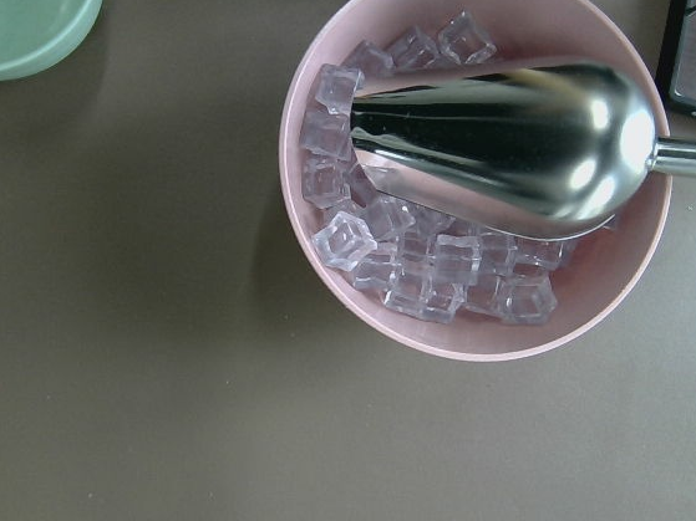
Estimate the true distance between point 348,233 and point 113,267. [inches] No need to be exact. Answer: I'd say 6 inches.
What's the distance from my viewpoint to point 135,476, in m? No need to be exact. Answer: It's 0.35 metres away.
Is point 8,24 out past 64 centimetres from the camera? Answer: No.
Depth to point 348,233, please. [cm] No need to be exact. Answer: 30 centimetres from the camera.
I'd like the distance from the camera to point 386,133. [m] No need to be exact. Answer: 0.28 metres.
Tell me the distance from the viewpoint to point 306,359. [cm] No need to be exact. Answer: I'd estimate 36 centimetres.
